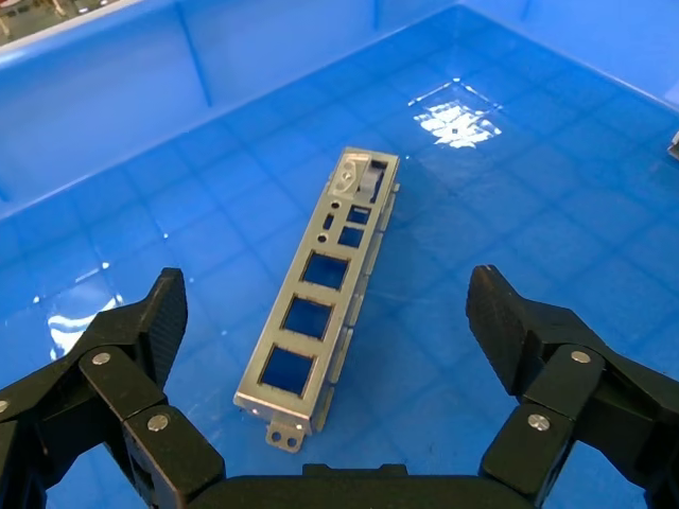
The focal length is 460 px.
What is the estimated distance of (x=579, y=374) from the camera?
105 millimetres

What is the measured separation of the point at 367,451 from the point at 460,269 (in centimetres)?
10.4

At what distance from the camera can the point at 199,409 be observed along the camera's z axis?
0.693 ft

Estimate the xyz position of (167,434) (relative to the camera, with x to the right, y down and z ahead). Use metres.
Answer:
(-0.032, 0.033, 0.082)

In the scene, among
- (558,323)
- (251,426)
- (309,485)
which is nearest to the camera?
(309,485)

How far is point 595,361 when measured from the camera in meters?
0.110

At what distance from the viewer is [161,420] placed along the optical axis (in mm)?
85

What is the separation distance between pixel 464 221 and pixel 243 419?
158 mm

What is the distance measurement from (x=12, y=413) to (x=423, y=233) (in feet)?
0.694

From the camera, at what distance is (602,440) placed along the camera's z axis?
110 mm

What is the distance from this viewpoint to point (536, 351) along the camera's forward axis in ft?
0.399

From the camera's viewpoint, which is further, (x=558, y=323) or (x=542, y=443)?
(x=558, y=323)

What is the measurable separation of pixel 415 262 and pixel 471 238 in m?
0.034

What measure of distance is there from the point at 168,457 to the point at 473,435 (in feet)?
0.510

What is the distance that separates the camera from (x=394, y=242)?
0.259 metres

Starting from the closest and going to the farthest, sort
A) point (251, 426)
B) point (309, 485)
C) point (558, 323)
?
point (309, 485) < point (558, 323) < point (251, 426)

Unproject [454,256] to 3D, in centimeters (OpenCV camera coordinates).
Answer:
(6.0, 0.1, 25.1)

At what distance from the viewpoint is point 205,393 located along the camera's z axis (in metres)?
0.216

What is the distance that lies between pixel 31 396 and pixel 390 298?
0.569ft

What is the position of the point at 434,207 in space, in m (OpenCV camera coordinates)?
(0.054, -0.027, 0.271)

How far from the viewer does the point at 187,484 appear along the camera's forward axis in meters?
0.072

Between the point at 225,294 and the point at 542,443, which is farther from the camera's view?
the point at 225,294
